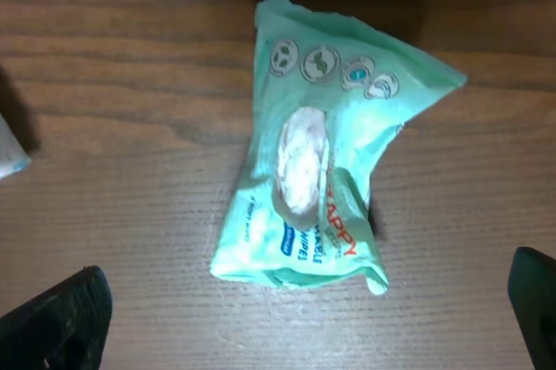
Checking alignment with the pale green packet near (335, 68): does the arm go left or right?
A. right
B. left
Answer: A. right
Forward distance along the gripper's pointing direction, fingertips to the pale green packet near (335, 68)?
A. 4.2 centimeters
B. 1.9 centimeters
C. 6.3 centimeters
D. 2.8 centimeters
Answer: C. 6.3 centimeters
